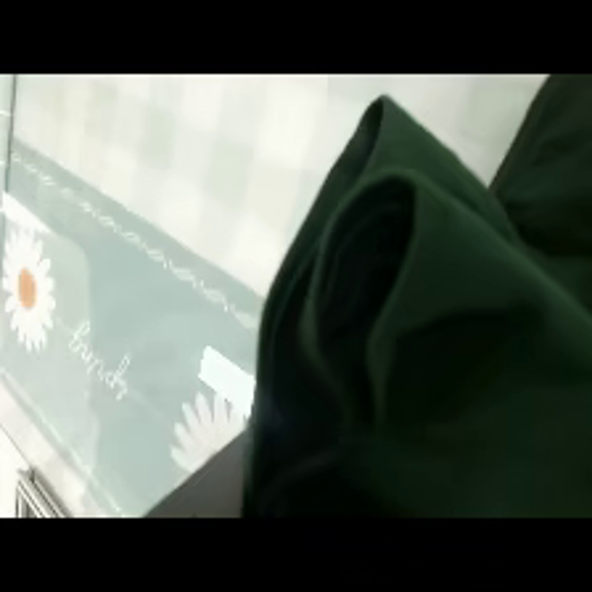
Q1. distance from camera to the point at x=109, y=231, in m?
A1. It's 0.493 m away.

Q2. I'd like the distance from the camera to the point at x=109, y=210. Report lengths in m.
A2. The camera is 0.488 m from the point at x=109, y=210.

Q3. Say the depth of the point at x=70, y=397. Report lengths in m.
A3. It's 0.594 m away.

Q4. Say which is nearer to the lens: the point at x=257, y=122 or the point at x=149, y=440.
A4. Looks like the point at x=257, y=122.

Q5. Find the distance between the point at x=70, y=397 and the point at x=149, y=440. Report lengths in m.
A5. Best guess: 0.139 m.

